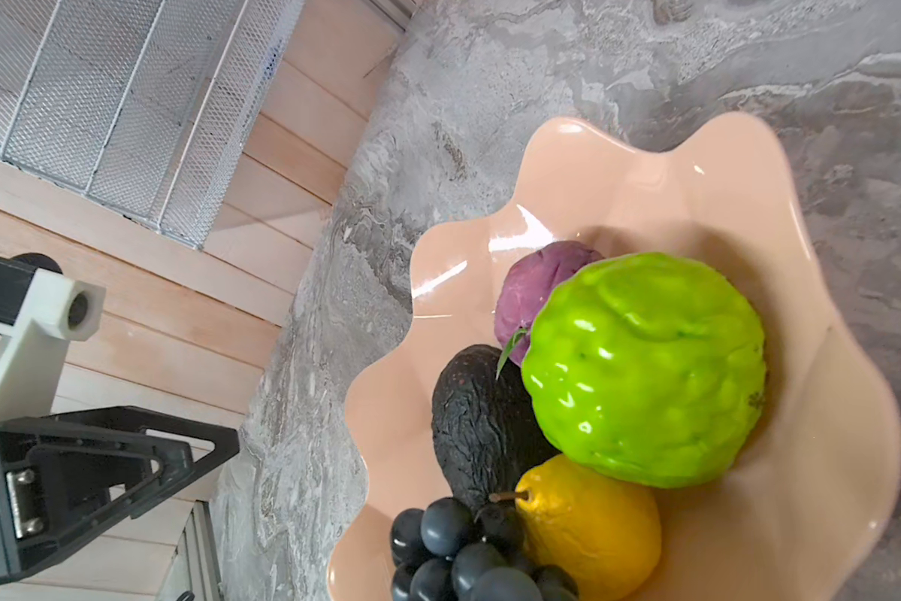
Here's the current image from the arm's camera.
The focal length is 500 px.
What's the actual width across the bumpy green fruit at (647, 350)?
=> The real-world width of the bumpy green fruit at (647, 350) is close to 0.067 metres.
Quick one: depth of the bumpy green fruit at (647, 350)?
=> Looking through the camera, the bumpy green fruit at (647, 350) is about 0.139 metres away.
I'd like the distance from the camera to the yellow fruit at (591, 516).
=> Looking through the camera, the yellow fruit at (591, 516) is about 0.164 metres away.
